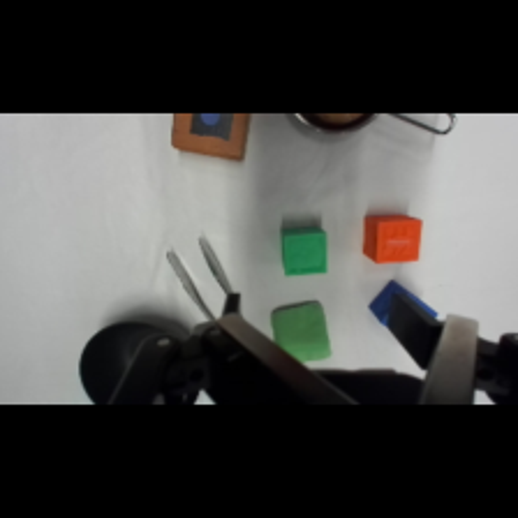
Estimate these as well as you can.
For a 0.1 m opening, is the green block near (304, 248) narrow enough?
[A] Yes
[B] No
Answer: A
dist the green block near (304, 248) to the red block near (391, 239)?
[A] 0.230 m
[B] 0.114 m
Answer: B
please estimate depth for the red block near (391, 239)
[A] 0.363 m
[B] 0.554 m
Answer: A
